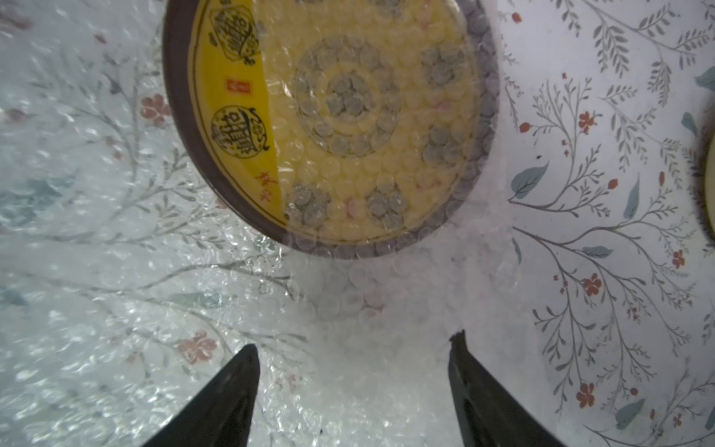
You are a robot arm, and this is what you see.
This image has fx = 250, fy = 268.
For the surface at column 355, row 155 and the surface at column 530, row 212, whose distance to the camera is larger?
The surface at column 530, row 212
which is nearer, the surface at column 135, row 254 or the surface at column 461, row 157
The surface at column 135, row 254
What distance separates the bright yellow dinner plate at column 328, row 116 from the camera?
~12.8 centimetres
